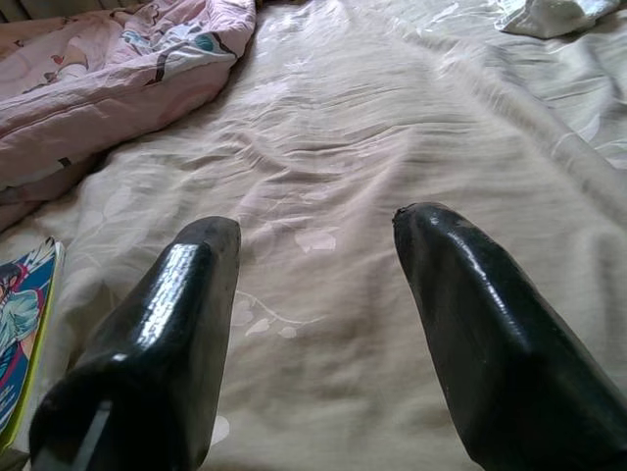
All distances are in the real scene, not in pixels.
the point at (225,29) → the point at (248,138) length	26.3cm.
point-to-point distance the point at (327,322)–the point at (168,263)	17.3cm.
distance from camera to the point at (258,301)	25.5cm.
